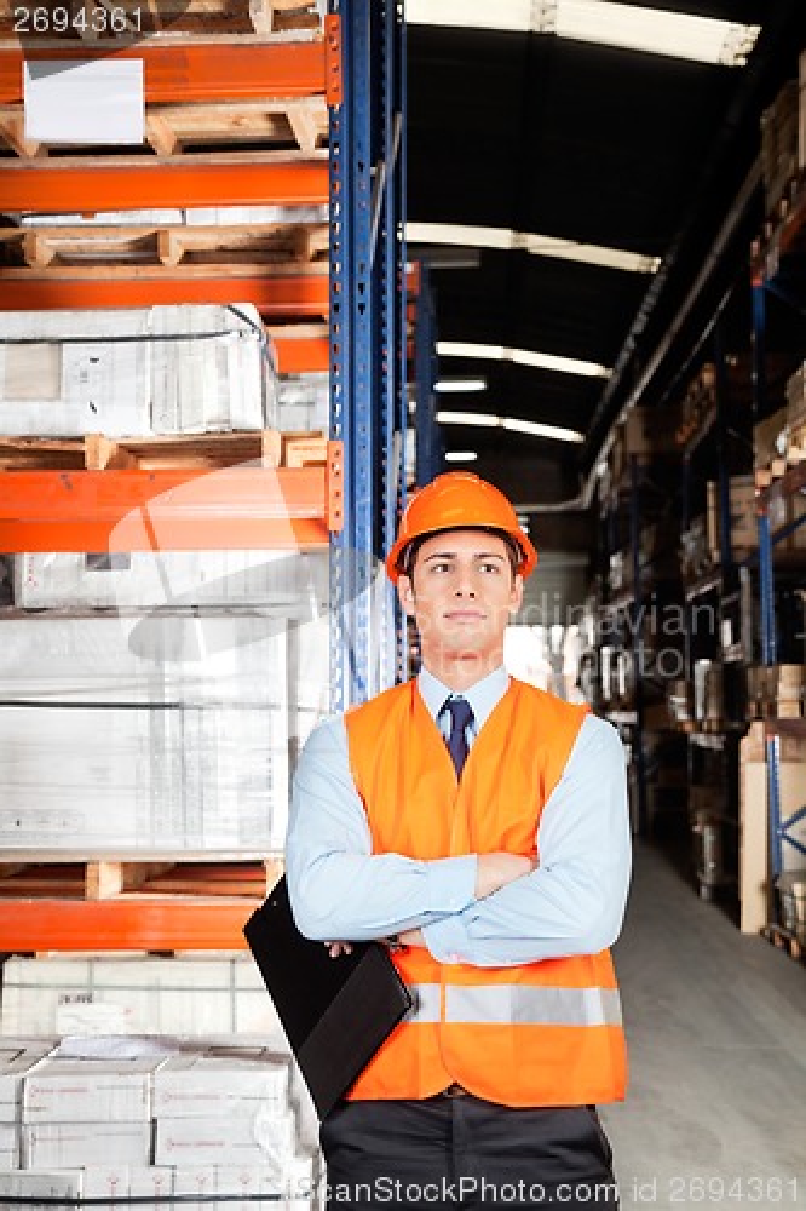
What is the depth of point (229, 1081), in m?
3.250
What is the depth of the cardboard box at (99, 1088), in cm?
322.9
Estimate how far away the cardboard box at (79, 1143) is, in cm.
322.9
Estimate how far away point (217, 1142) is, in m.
3.254
